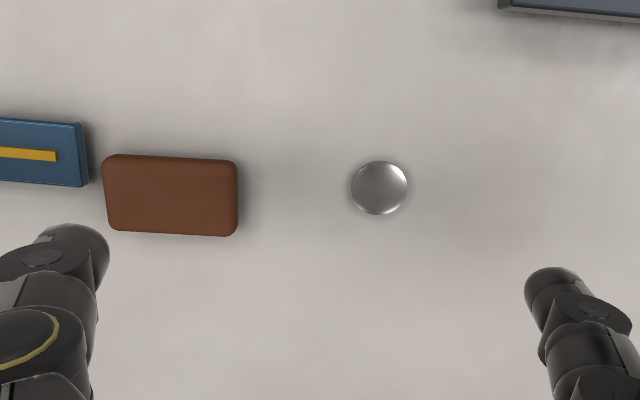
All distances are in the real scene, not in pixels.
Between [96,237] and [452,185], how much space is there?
25.6 cm

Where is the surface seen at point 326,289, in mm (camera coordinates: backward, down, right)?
(-357, 79, 6)

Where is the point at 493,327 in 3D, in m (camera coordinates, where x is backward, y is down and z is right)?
(-0.367, 0.116, 0.158)

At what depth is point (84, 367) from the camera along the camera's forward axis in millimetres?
97

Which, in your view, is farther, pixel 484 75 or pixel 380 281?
pixel 380 281

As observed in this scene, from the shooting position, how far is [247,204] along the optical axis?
33.0 cm

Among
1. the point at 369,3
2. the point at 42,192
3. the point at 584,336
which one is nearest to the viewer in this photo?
the point at 584,336

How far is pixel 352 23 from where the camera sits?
11.10 inches

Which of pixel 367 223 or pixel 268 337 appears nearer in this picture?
pixel 367 223

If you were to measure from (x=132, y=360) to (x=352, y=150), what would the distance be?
0.957 ft

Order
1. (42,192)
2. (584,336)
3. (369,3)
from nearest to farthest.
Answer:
1. (584,336)
2. (369,3)
3. (42,192)

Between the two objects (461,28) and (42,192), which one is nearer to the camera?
(461,28)

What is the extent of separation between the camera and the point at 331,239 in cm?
34.0

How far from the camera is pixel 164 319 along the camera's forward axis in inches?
14.61

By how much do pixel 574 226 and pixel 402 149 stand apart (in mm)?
158

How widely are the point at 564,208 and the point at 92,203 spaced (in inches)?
15.16

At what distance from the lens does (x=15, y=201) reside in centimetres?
33.4

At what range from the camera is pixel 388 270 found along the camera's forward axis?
34.9 cm

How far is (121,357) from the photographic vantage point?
15.25 inches

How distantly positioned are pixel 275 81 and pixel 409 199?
13.9cm

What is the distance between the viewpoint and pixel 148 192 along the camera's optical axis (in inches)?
11.88

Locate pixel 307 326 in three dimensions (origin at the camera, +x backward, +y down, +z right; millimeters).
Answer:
(-371, 116, -11)

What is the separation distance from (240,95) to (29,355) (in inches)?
9.54
